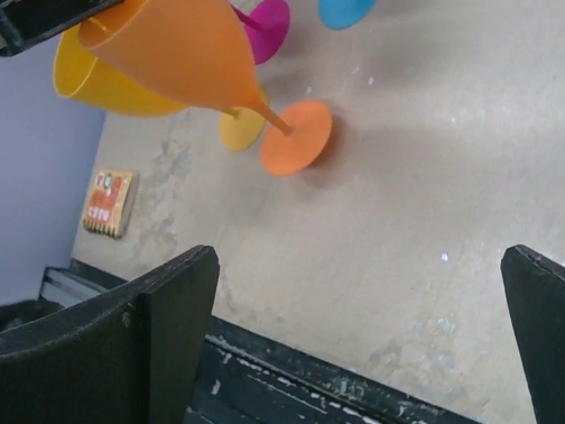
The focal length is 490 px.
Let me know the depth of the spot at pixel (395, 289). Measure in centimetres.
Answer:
34.8
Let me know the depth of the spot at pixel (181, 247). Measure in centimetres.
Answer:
55.4
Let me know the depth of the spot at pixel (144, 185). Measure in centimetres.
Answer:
63.5
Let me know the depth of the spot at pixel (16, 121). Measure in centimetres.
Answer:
72.6
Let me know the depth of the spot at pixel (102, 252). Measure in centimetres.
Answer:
67.7
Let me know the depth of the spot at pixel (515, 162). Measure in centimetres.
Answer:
29.8
